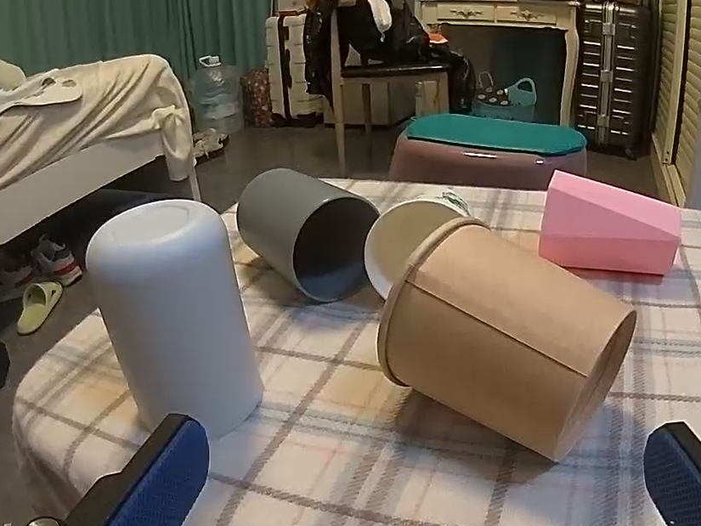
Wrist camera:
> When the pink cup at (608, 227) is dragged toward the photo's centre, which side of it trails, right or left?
Right.
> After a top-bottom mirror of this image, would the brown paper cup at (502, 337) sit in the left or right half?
Right.
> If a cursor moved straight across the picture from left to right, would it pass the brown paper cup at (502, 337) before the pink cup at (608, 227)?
Yes.
